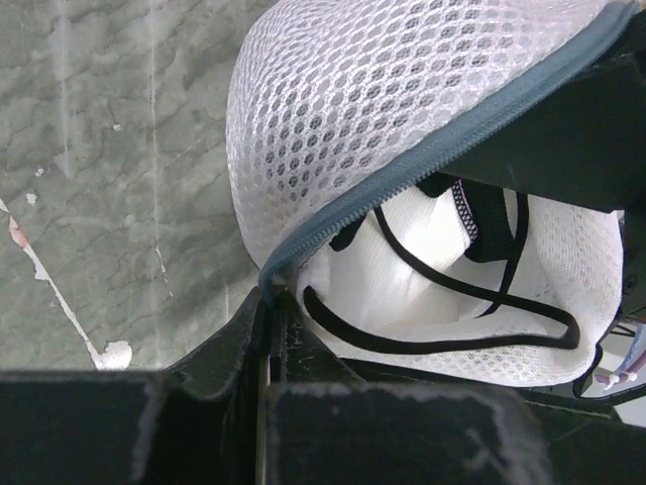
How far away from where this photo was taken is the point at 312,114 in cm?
10.2

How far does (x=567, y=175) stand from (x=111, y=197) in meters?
0.150

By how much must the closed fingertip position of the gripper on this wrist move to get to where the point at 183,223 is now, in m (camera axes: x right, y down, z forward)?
(-0.037, -0.026, 0.016)

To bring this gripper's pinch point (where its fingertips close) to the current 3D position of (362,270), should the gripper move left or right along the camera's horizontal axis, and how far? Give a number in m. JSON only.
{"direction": "right", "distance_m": 0.031}

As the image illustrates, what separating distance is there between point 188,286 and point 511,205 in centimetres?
14.5

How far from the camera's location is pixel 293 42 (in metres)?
0.114

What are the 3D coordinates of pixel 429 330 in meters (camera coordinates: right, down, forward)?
(0.041, 0.034, 0.171)

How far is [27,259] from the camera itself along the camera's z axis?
136 millimetres

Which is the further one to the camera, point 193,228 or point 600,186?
point 193,228

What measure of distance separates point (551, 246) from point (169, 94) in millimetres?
163

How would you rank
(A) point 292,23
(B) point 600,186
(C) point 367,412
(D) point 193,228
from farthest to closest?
(D) point 193,228 > (B) point 600,186 > (A) point 292,23 > (C) point 367,412

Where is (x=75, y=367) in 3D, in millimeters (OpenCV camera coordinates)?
(-89, 45, 150)

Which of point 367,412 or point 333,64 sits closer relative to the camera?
point 367,412

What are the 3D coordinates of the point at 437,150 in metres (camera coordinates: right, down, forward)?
(0.024, -0.019, 0.093)

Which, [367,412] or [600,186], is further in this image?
[600,186]

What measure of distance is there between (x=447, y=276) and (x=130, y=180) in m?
0.135

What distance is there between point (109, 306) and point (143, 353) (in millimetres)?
24

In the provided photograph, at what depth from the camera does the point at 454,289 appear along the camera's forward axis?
0.635ft

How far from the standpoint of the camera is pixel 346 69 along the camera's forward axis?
0.101 metres

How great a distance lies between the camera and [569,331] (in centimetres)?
17.9

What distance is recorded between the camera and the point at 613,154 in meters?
0.128

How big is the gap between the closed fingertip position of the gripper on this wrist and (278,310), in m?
0.032

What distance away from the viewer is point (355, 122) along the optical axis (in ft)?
0.321

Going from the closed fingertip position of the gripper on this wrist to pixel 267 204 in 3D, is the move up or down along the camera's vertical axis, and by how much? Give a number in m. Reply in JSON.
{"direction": "up", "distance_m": 0.028}

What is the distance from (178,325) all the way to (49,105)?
0.091 metres

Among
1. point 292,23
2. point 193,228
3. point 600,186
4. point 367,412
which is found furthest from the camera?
point 193,228

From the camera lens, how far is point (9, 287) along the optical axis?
0.134 meters
